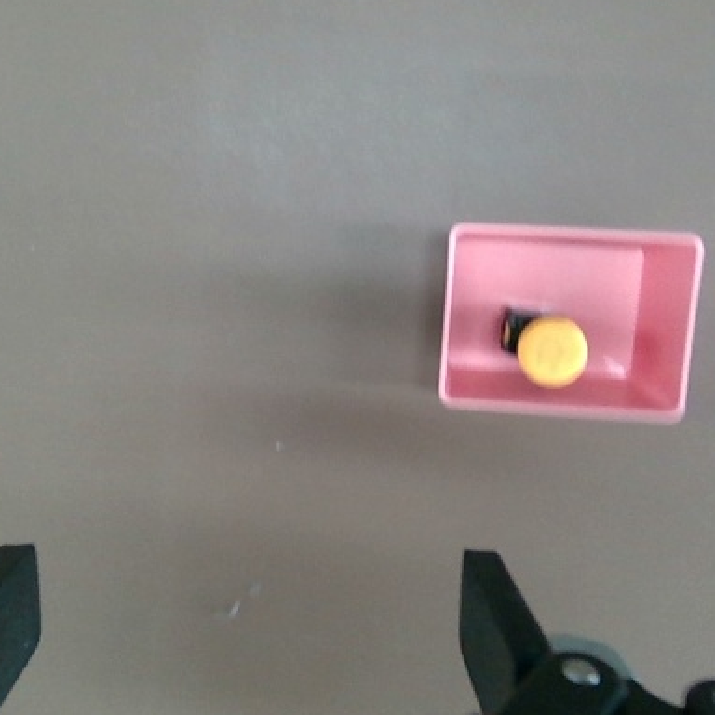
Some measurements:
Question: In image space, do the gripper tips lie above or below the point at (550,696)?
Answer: In the photo, the gripper tips are above the point at (550,696).

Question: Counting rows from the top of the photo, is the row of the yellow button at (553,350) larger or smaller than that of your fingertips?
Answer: The row number is smaller for the yellow button at (553,350).

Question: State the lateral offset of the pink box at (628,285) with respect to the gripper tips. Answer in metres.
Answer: 0.232m right.

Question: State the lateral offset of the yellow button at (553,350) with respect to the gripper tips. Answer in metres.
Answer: 0.157m right.

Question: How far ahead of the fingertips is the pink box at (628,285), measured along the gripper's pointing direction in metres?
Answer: Close to 0.325m.

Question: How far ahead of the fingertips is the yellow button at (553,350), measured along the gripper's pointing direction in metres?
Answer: That'd be 0.253m.

